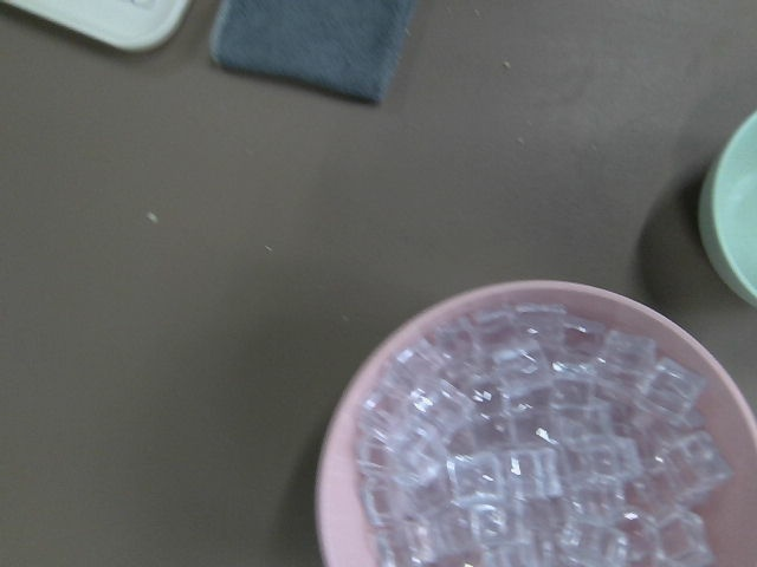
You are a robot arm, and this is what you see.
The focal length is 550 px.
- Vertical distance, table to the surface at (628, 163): 0.0 in
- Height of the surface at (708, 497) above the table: 2.7 in
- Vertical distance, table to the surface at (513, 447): 2.0 in
